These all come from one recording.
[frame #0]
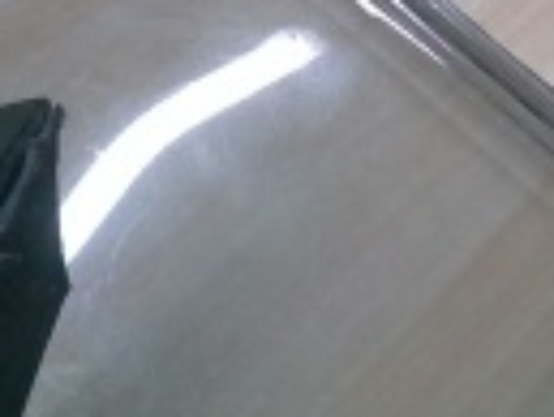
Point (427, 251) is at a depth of 0.17 meters.
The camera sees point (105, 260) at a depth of 0.15 meters.
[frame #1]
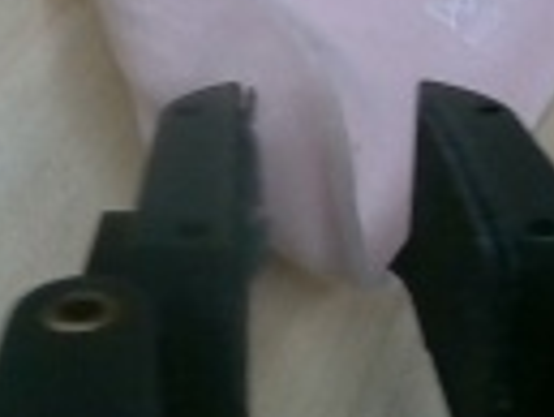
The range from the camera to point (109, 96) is 0.13 meters.
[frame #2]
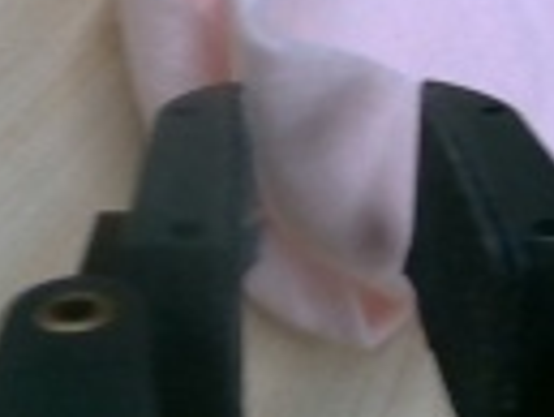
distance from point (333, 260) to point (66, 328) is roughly 0.05 meters
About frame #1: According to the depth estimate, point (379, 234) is 0.11 meters from the camera.
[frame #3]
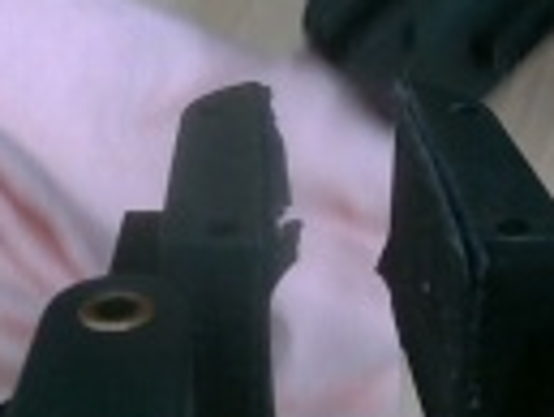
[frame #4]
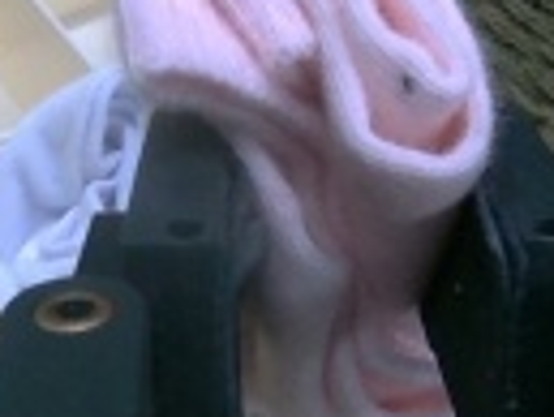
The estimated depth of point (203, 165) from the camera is 0.09 meters.
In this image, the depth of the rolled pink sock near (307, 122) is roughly 0.09 meters.
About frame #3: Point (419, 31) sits 0.14 meters from the camera.
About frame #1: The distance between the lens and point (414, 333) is 0.12 meters.
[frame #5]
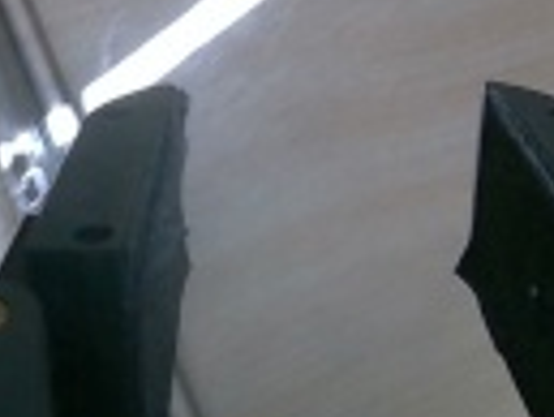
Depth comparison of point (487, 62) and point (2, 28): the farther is point (487, 62).
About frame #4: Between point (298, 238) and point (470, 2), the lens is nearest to point (298, 238).
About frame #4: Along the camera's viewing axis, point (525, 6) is 0.31 meters out.
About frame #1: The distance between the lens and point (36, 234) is 0.12 meters.
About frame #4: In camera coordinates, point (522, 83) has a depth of 0.32 meters.
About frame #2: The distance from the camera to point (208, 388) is 0.08 meters.
